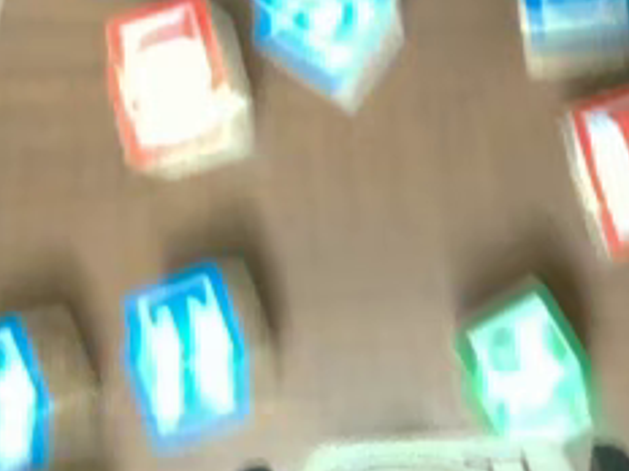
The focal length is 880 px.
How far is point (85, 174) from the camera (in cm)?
28.0
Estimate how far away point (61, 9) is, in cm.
28.3
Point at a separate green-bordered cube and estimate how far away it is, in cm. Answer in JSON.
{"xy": [521, 355], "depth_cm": 23.7}
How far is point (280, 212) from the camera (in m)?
0.274
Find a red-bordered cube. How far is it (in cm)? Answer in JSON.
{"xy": [624, 128], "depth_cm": 23.6}
